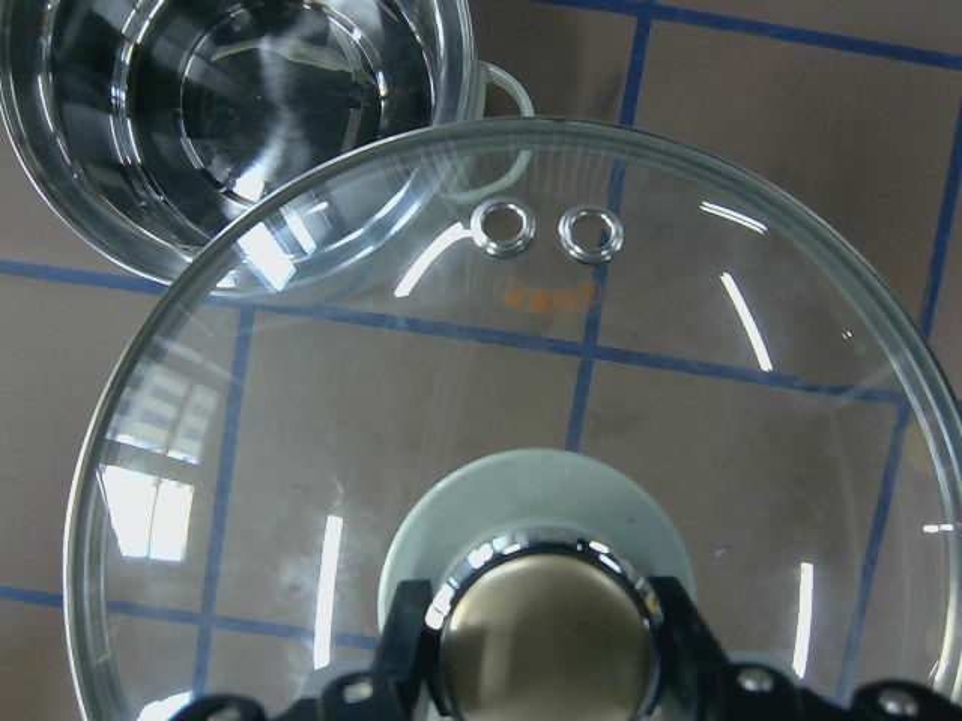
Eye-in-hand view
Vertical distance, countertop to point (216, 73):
31mm
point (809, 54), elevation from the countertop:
0mm
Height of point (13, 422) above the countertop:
0mm
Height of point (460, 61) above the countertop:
126mm
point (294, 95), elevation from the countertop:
27mm
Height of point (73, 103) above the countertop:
96mm
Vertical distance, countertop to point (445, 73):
123mm
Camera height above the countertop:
490mm
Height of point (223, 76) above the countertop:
30mm
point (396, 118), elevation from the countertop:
37mm
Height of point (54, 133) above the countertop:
113mm
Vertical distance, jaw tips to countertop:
336mm
